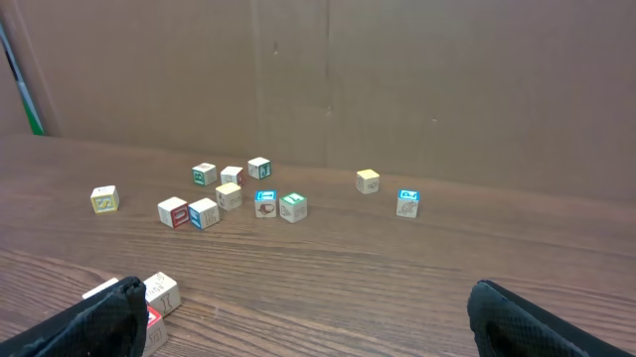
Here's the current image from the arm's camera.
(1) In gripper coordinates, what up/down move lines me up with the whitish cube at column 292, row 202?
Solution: 15.2 centimetres down.
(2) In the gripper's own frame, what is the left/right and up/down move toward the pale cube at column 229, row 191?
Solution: 13.4 centimetres left, then 15.4 centimetres down.
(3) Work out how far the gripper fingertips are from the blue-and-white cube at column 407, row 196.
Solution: 39.8 centimetres.
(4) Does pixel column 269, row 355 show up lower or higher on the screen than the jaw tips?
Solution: Lower.
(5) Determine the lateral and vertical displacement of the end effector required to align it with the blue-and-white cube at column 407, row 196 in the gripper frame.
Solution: 13.2 centimetres right, then 14.9 centimetres down.
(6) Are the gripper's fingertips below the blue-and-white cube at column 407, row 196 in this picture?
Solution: Yes.
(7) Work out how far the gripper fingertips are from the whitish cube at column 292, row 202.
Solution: 36.4 centimetres.
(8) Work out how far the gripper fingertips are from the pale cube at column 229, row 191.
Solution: 42.0 centimetres.
